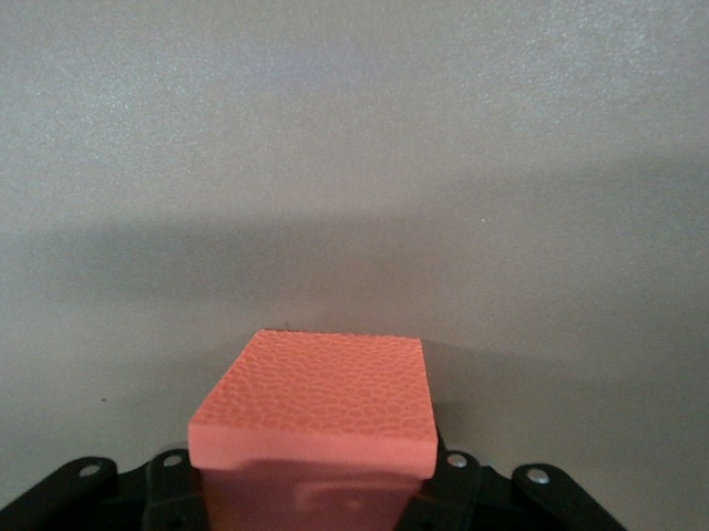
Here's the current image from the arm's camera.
In this photo, of the spot at pixel (x=497, y=461) and the spot at pixel (x=266, y=454), the one closer to the camera is the spot at pixel (x=266, y=454).
The spot at pixel (x=425, y=263) sits 6 in from the camera.
Measured from the camera, the closer of the spot at pixel (x=563, y=104) and the spot at pixel (x=33, y=194) is the spot at pixel (x=563, y=104).
The spot at pixel (x=314, y=186) is at a depth of 5 in.
